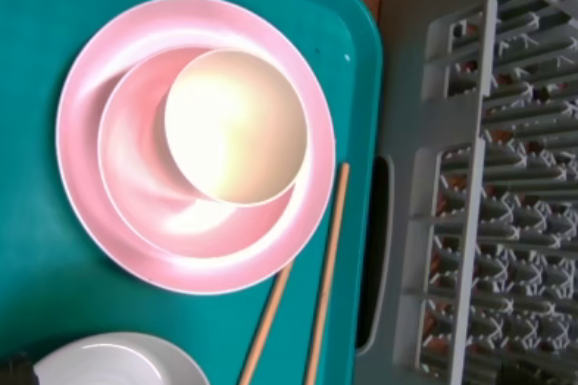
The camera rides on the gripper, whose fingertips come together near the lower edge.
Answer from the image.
1. What's the left-right and up-down distance between where the gripper is pointing and the white cup at [234, 124], in cm? Count right and down as positive.
[-1.6, -0.6]
2. How much does the wrist need to advance for the fingertips to be even with the white cup at [234, 124], in cm?
15.7
3. Work out how far left or right the small pink bowl at [137, 197] is from the claw. Measure in cm. Positive means right.
-7.6
